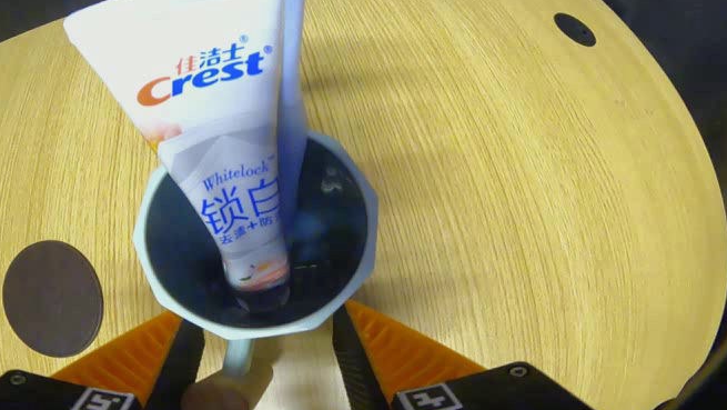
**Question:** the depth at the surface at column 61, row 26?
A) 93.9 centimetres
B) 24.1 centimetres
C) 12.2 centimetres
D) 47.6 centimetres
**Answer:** B

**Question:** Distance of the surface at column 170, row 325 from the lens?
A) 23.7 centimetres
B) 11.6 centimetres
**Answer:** B

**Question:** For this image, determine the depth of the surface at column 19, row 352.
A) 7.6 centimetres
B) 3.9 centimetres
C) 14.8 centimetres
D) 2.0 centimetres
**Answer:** C

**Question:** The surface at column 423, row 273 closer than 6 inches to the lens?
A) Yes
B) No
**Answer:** B

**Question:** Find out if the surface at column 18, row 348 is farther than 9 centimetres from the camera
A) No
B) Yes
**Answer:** B

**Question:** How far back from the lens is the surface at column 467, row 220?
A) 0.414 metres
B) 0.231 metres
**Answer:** B

